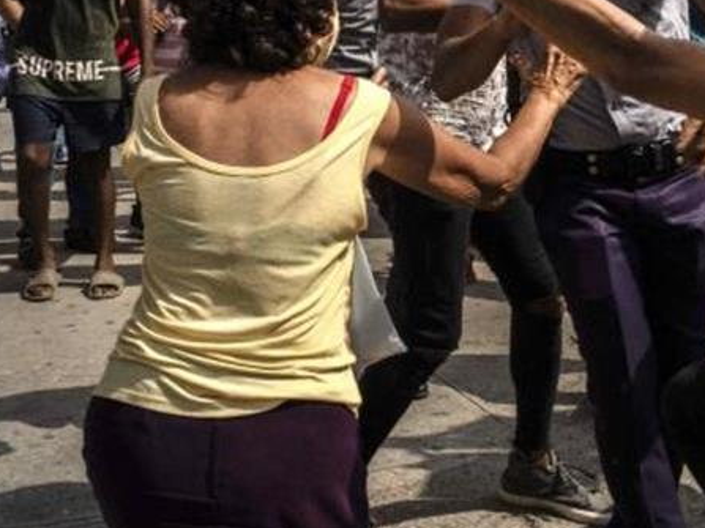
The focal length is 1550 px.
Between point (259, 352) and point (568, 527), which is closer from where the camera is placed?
point (259, 352)

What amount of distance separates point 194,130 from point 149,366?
0.41 meters

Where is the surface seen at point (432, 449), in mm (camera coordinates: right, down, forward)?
(262, 599, 5058)

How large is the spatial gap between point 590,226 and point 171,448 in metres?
1.27

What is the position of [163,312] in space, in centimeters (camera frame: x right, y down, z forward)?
(-32, 8, 276)

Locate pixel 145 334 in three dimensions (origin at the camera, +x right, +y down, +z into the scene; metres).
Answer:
(-0.35, 0.12, 2.77)

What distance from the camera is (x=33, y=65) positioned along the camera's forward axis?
733 cm

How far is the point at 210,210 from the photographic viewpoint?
2683mm

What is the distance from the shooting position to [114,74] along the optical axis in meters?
7.38

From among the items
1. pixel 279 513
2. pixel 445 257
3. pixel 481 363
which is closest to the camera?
pixel 279 513

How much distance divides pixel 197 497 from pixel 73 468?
8.52 ft

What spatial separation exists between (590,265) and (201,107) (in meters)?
1.14

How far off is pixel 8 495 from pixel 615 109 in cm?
239

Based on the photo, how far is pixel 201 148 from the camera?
2.71 m

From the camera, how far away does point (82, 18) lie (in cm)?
727

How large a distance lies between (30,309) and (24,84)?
1052 mm

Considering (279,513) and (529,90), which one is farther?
(529,90)

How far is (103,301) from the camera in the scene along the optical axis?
729cm

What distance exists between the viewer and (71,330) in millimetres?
6823

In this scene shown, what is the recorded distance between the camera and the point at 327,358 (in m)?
2.77

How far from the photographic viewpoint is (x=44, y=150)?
24.2ft

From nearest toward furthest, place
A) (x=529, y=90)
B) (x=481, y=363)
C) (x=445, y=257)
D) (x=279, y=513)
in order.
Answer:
(x=279, y=513)
(x=529, y=90)
(x=445, y=257)
(x=481, y=363)

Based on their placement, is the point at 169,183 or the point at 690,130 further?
the point at 690,130
